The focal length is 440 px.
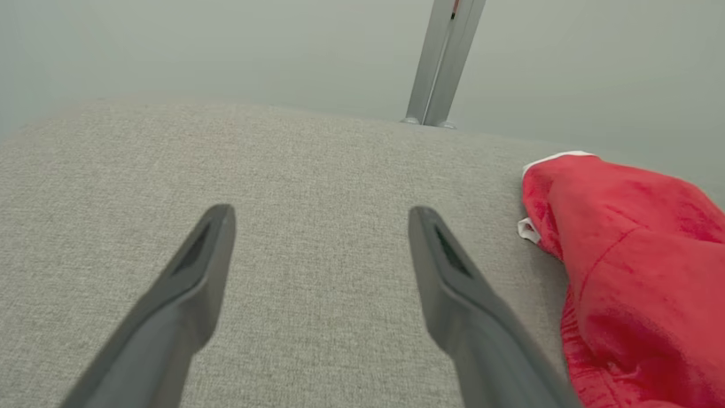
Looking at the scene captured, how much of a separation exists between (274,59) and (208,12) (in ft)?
0.414

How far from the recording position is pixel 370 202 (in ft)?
1.027

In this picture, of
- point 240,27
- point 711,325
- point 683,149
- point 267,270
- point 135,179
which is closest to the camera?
point 711,325

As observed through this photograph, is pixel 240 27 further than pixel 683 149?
No

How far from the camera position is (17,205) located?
26.2cm

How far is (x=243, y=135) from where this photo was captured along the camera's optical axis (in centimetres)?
37.1

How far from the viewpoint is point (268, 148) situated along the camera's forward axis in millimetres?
357

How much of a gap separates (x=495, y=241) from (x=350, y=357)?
0.138m

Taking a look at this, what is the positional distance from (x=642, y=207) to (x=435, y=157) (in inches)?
6.68

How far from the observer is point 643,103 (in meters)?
0.770

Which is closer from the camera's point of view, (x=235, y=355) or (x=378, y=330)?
(x=235, y=355)

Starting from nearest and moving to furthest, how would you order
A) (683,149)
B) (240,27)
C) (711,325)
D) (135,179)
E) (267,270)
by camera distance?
(711,325) < (267,270) < (135,179) < (240,27) < (683,149)

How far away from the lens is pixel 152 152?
0.329 metres

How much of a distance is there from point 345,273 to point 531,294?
11.1 centimetres

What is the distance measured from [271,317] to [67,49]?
0.724 metres

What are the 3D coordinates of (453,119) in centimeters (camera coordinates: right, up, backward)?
(15.7, 15.0, -78.0)

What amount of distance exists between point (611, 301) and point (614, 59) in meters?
0.653

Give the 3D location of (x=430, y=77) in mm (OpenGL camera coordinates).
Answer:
(111, 212, -737)

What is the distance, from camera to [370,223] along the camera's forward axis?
11.60 inches

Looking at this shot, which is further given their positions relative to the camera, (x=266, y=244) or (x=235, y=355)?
(x=266, y=244)

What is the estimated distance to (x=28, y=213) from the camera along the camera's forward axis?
0.839 feet

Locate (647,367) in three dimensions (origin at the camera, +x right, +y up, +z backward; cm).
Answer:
(11.9, -6.9, -19.4)

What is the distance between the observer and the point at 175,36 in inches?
26.56
